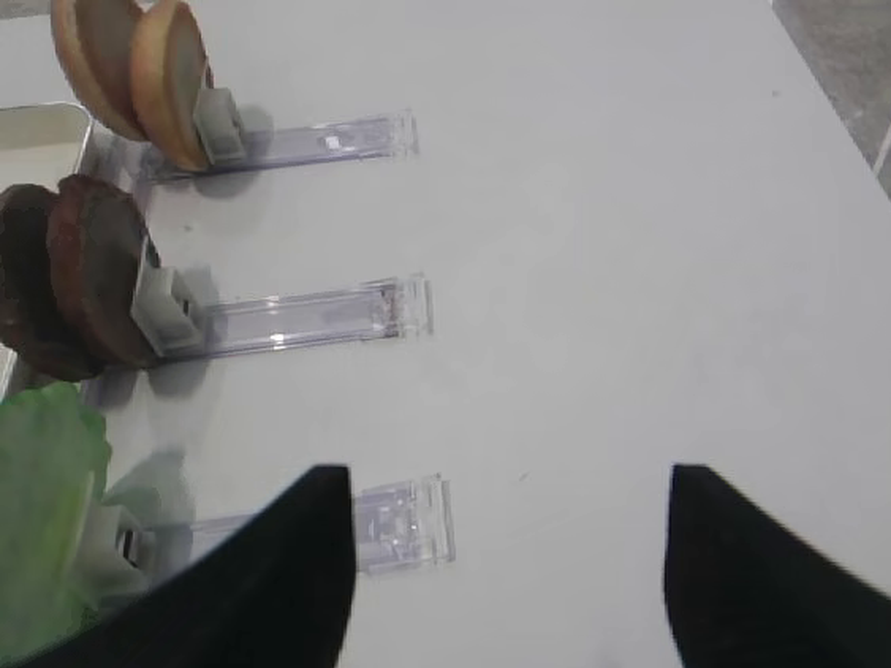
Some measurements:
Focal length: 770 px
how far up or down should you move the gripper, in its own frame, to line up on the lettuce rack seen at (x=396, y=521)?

down by 127 millimeters

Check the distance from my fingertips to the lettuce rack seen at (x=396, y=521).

232 millimeters

